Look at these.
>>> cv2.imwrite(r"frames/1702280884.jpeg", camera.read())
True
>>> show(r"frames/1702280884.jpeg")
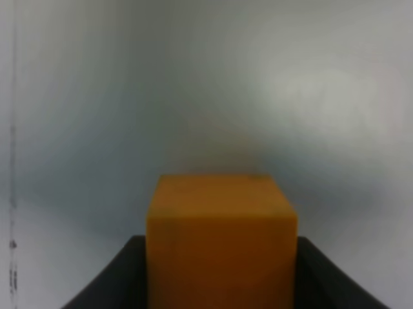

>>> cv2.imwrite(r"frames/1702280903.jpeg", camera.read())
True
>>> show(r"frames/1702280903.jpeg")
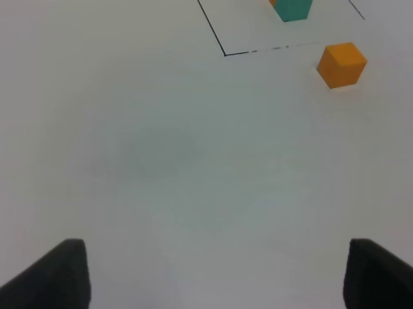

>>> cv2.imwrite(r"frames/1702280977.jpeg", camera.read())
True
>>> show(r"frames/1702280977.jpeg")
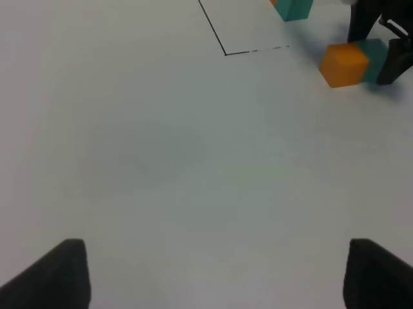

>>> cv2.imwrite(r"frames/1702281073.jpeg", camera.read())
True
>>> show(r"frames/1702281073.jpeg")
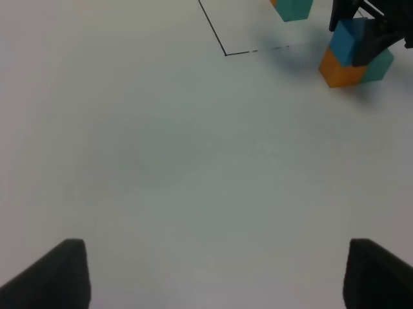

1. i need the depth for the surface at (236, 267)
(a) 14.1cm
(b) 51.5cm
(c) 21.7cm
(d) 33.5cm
d
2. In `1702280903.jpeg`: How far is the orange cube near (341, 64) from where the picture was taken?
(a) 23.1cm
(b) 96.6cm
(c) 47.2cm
c
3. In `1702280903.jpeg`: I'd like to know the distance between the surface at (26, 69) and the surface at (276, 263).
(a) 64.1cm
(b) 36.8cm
b
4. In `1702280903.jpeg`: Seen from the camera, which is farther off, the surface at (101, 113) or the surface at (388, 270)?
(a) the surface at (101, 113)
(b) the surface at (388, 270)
a
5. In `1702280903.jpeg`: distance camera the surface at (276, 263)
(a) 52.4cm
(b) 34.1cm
b
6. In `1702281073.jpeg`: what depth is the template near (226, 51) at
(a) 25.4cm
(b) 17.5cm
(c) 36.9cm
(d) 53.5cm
d
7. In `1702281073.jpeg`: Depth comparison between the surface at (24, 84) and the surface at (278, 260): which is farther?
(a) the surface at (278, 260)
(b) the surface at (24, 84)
b
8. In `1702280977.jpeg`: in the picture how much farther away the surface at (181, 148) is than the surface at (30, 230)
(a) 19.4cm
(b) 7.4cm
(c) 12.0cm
b
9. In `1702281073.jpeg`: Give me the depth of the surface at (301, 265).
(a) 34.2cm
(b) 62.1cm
a
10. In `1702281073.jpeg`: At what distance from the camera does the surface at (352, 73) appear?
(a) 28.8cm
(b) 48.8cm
b
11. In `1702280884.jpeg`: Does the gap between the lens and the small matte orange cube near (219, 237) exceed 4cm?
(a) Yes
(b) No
a
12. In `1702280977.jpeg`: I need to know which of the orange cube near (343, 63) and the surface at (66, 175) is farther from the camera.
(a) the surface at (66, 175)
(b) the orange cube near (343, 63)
b
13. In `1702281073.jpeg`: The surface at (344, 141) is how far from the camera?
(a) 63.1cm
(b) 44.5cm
b
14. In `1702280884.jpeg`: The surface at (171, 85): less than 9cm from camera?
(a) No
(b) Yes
a
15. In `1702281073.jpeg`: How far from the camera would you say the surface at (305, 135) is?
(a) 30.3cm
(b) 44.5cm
b
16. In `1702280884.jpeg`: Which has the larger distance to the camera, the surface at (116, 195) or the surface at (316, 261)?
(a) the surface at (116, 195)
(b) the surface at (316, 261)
a
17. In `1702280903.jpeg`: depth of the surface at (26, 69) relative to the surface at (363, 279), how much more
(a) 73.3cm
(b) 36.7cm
b
